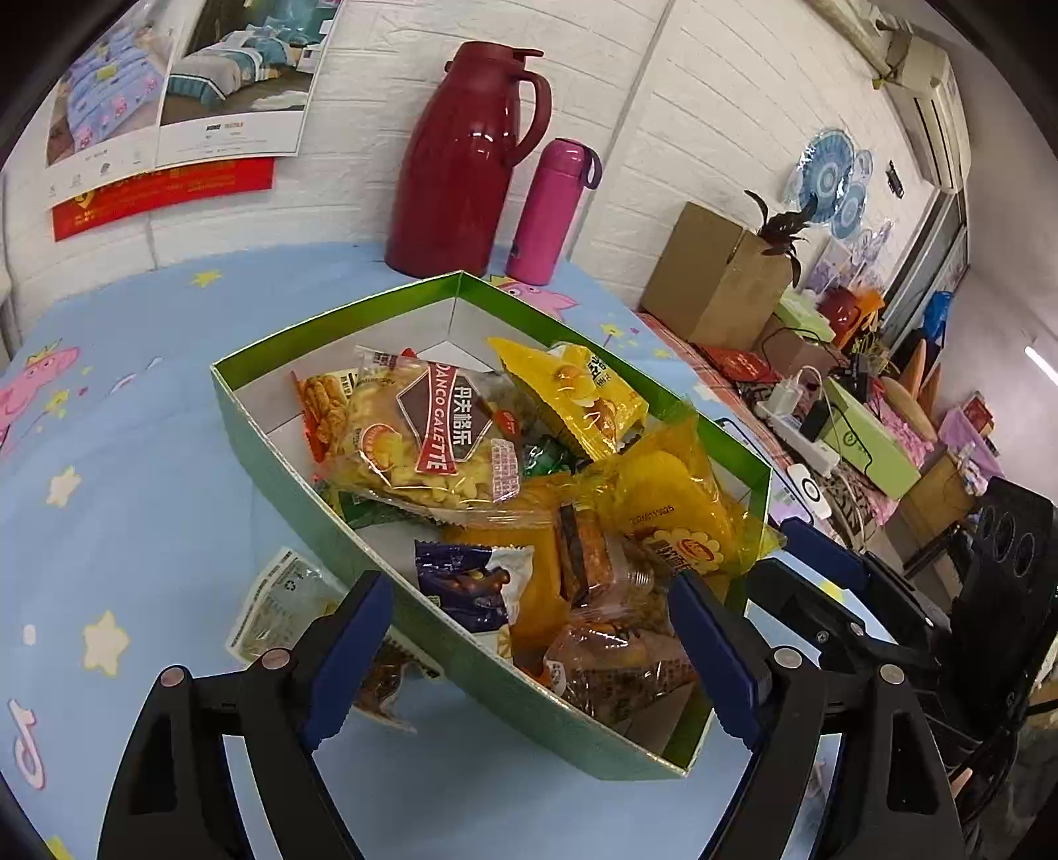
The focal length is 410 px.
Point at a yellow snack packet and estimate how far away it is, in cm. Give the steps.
Position in the image: (593, 407)
Endpoints: (515, 342), (623, 438)
Span in the image = sqrt((623 - 515)**2 + (438 - 342)**2) = 144 px
Actual span ~ 7.6 cm
Depth = focal length * actual span / span in the image = 410 * 7.6 / 144 = 21.6 cm
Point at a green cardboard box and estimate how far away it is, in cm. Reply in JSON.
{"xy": [446, 317], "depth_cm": 32.0}
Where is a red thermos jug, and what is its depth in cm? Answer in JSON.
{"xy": [464, 150], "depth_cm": 33.3}
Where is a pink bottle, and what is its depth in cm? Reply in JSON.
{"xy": [567, 169], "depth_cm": 37.8}
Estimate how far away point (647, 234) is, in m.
0.66
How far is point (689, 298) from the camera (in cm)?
67.6
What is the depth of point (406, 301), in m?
0.27
